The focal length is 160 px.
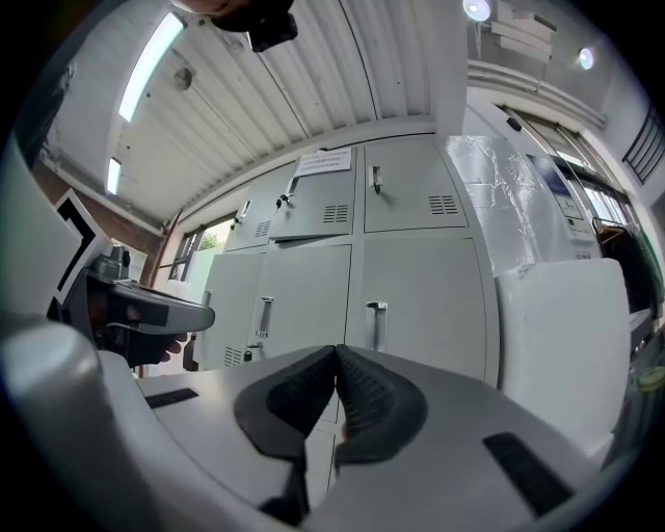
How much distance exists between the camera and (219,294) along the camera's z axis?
1.564 feet

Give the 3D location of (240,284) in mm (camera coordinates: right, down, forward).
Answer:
(-315, 52, 475)

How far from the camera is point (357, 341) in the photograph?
30.7cm

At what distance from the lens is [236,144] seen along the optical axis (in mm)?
1450

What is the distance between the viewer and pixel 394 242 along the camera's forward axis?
356 millimetres

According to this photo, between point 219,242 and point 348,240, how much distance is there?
2.723 metres

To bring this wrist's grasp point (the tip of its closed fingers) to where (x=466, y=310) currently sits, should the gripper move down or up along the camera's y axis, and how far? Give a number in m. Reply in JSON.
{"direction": "down", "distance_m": 0.029}

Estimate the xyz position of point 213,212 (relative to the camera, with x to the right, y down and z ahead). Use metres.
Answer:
(-2.159, -0.991, 2.292)

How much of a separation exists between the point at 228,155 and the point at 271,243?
2145 millimetres

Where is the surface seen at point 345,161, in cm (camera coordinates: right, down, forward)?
(3.6, -39.7, 51.9)

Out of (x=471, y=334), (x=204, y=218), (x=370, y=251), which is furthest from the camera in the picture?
(x=204, y=218)

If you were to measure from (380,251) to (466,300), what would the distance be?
0.692 feet

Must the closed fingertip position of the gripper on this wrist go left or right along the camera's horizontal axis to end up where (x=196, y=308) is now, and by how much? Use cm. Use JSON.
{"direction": "left", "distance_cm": 13.3}

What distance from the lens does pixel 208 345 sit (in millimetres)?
422

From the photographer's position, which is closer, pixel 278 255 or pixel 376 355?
pixel 376 355

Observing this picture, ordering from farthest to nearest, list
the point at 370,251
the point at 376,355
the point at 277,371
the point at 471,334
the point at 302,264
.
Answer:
the point at 302,264, the point at 370,251, the point at 471,334, the point at 376,355, the point at 277,371

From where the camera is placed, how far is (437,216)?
1.113ft

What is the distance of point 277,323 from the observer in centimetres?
38.0

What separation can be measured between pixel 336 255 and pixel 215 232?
3.076m

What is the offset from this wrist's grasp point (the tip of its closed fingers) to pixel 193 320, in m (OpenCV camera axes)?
(-0.134, -0.001, 0.015)

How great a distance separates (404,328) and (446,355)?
0.097 m

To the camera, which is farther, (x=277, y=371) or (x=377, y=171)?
(x=377, y=171)

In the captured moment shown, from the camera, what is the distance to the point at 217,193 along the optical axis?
6.590 ft

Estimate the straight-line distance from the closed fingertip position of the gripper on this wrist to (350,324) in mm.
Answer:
232

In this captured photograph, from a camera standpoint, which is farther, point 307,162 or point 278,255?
point 307,162

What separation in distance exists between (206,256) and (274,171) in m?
2.514

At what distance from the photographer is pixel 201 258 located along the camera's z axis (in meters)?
2.328
